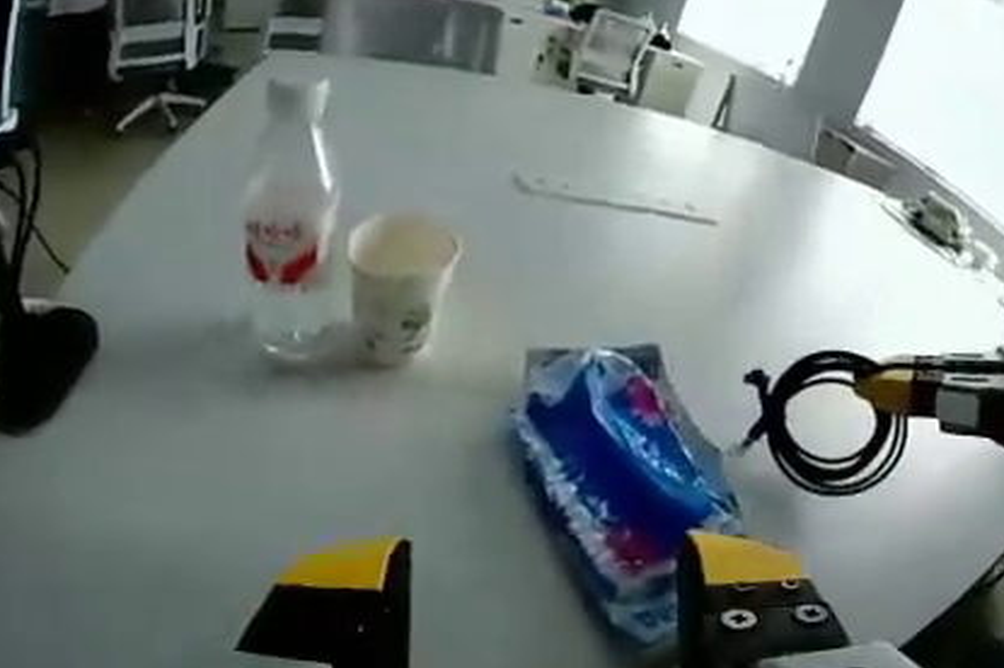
With a gradient filter shading the upper part of the frame, which of the paper cup at (402, 255) or the blue tissue pack at (622, 473) receives heavier shading?
the paper cup

If I drag the paper cup at (402, 255) straight away from the blue tissue pack at (622, 473), which way does it move in the image, right or left?
left

From which side of the photo should a sideways-moving cover start so that the paper cup at (402, 255) stays visible longer than the blue tissue pack at (622, 473), left or right?
right

